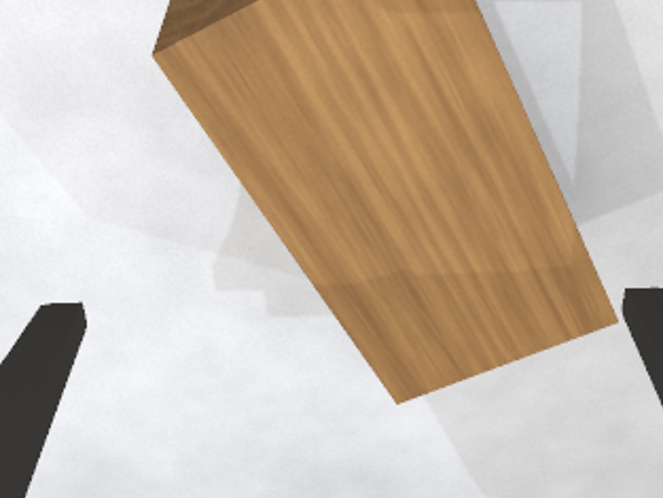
Question: distance from camera to the spot at pixel [41, 132]?
Answer: approximately 8.4 inches

Question: distance from camera to the spot at pixel [581, 348]?
Answer: approximately 10.4 inches

Question: distance from camera to the block seen at [384, 136]?
Answer: approximately 6.7 inches

